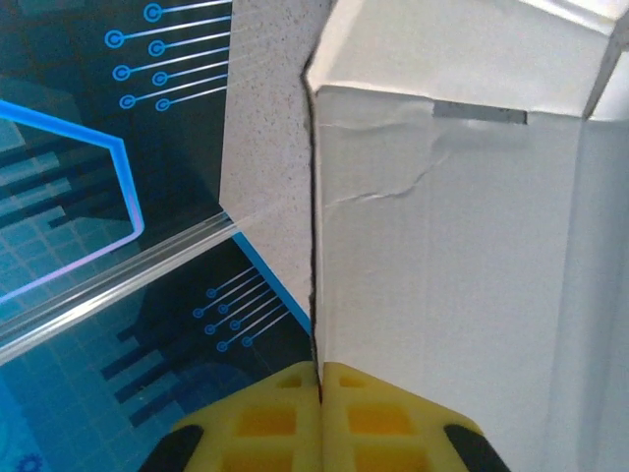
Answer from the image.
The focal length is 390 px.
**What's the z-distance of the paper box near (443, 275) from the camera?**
approx. 0.129 meters

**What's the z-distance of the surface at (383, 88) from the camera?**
approx. 0.114 meters

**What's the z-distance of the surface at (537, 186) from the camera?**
approx. 0.146 meters

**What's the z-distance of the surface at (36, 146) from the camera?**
approx. 0.384 meters

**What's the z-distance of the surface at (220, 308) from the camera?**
approx. 0.692 meters

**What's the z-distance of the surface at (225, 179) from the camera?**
approx. 0.630 meters

